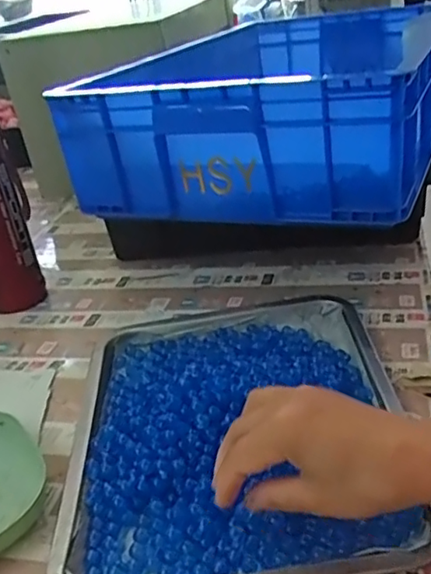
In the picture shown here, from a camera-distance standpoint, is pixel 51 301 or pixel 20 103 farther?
pixel 20 103

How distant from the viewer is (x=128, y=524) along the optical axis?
0.421 metres

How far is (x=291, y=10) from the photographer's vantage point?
2143mm

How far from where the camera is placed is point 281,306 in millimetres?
613

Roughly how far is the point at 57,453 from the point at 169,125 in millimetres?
336

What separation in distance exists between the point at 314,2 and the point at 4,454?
1784 millimetres

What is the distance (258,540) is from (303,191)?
0.343 metres

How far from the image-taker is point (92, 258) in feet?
2.822

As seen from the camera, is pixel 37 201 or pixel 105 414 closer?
pixel 105 414

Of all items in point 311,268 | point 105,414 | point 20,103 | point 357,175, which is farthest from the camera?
point 20,103

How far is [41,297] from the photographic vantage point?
752 millimetres

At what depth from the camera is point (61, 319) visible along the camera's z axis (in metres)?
0.700

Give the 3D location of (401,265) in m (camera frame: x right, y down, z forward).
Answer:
(0.220, -0.026, 0.698)

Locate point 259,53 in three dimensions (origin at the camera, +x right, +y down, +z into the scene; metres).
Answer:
(0.085, -0.449, 1.149)

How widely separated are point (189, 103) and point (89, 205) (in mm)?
188

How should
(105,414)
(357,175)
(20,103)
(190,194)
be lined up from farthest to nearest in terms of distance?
1. (20,103)
2. (190,194)
3. (357,175)
4. (105,414)

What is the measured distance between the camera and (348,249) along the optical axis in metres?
0.772

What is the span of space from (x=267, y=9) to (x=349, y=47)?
1355 mm

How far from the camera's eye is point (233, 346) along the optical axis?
21.73 inches

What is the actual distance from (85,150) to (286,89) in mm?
248

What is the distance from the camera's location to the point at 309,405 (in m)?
0.337

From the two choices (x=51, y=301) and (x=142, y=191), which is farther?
(x=51, y=301)

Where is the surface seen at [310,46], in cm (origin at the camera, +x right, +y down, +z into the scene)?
(17.9, -45.0, 111.9)
